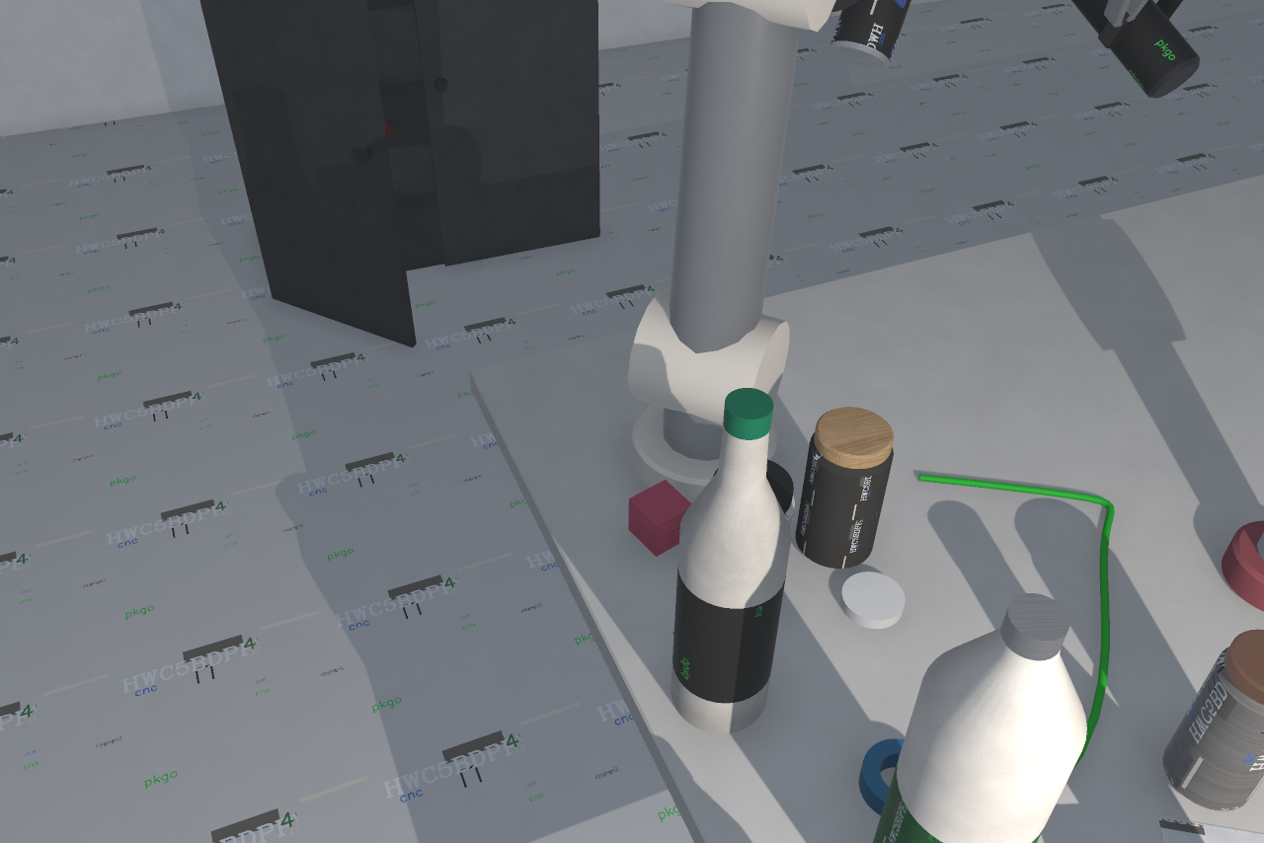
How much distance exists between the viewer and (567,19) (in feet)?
7.320

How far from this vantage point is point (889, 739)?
2.768 ft

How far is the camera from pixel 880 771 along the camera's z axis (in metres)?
0.843

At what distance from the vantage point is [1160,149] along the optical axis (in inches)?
115.61

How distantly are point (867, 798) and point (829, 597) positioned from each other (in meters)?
0.192

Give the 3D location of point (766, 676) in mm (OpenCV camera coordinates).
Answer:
(101, 191, 848)

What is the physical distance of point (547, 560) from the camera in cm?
186.1

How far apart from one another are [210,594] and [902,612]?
1.238 metres

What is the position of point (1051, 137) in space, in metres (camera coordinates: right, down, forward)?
(1.102, -0.746, 2.978)

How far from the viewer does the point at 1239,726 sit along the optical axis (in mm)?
760

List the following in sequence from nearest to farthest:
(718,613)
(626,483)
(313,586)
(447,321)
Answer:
(718,613) < (626,483) < (313,586) < (447,321)

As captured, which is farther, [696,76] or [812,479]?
[812,479]

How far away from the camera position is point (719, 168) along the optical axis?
0.864 meters

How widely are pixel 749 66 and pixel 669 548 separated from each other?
16.46 inches

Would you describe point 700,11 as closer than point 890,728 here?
Yes

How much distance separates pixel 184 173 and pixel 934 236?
1.818 meters

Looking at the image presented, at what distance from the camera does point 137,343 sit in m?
2.281
